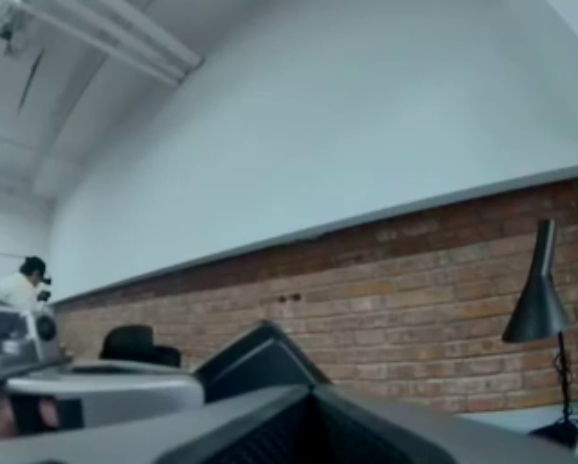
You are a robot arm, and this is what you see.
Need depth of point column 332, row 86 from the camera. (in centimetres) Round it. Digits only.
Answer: 98
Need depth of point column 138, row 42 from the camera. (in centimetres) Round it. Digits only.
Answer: 143
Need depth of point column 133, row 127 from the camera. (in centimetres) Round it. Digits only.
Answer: 205
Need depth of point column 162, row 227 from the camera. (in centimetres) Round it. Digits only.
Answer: 143
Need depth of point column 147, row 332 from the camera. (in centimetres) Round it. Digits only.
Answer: 117
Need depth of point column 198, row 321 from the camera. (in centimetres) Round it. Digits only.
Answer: 133
